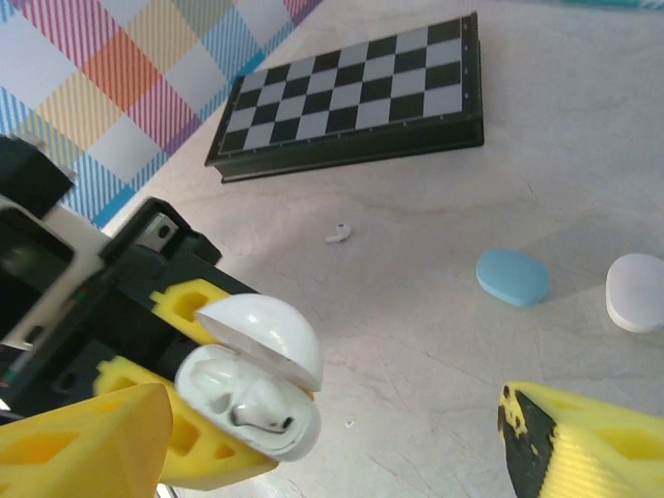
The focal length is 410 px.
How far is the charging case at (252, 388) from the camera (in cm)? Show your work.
Physical span ≈ 4.1 cm
Opposite edges: (236, 438), (280, 301)
Apparent span = √((280 − 236)² + (438 − 301)²) = 144 px
Depth = focal length × physical span ÷ apparent span = 410 × 4.1 ÷ 144 = 11.7 cm
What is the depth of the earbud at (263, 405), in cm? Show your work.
Physical span ≈ 1.3 cm
Opposite edges: (259, 427), (268, 380)
Apparent span = √((268 − 259)² + (427 − 380)²) = 48 px
Depth = focal length × physical span ÷ apparent span = 410 × 1.3 ÷ 48 = 11.1 cm
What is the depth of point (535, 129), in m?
0.432
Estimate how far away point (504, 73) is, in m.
0.488
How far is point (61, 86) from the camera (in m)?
0.581
